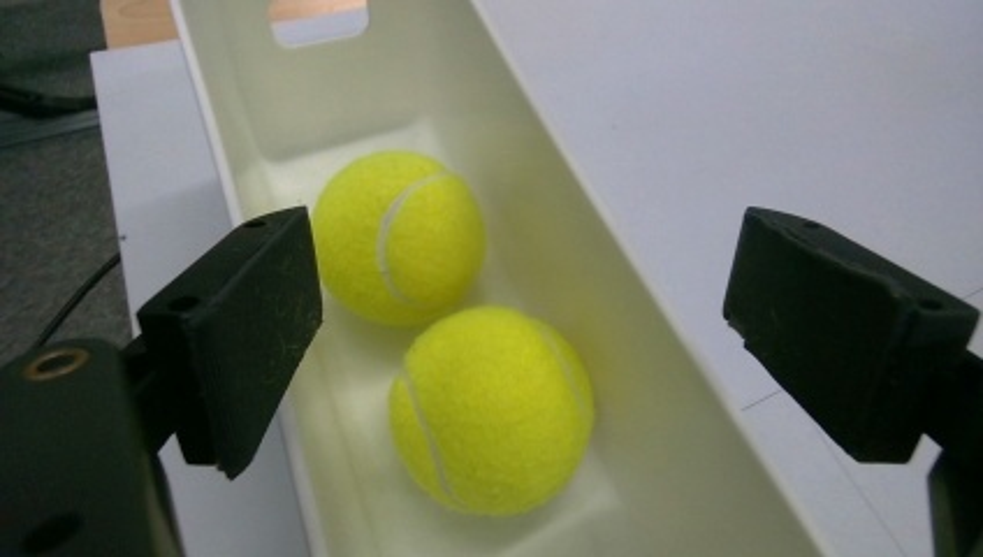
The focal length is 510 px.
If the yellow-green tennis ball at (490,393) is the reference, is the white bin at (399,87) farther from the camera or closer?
farther
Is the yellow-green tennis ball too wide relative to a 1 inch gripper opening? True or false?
true
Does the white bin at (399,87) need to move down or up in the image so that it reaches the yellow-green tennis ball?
down
